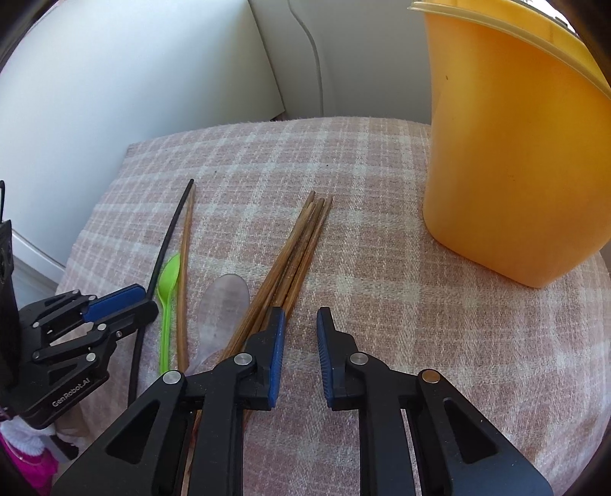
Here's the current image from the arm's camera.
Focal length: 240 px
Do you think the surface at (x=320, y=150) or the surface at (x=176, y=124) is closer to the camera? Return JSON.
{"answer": "surface at (x=320, y=150)"}
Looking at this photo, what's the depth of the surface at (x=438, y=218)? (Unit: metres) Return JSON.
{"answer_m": 0.12}
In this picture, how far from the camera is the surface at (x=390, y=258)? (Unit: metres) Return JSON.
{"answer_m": 0.14}
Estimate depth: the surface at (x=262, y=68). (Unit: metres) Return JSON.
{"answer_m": 0.38}
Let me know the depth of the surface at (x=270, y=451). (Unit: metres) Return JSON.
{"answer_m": 0.10}
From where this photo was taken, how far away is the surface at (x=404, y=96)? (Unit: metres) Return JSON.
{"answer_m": 0.25}
